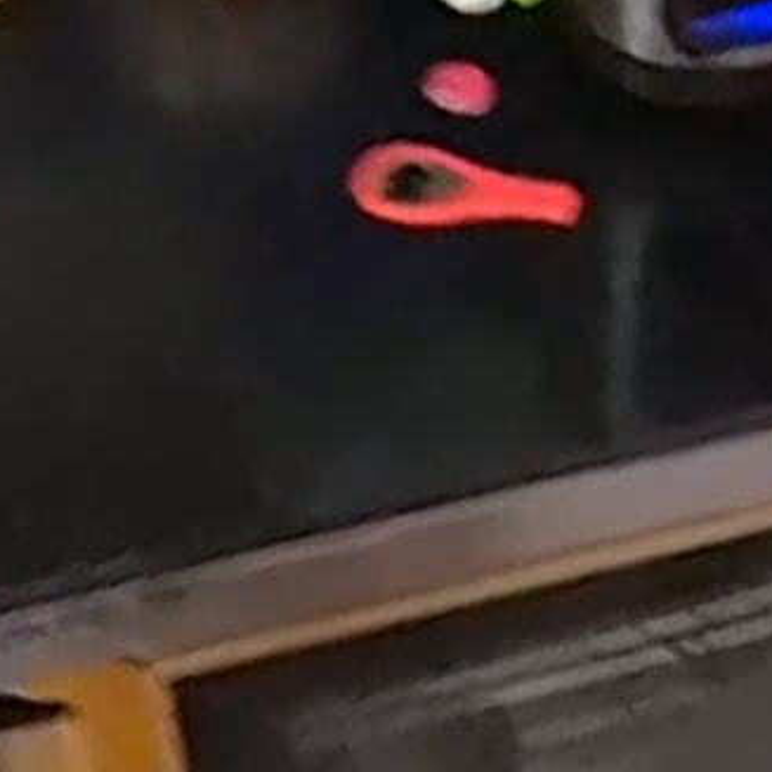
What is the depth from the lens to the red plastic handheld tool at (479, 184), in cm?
80.5
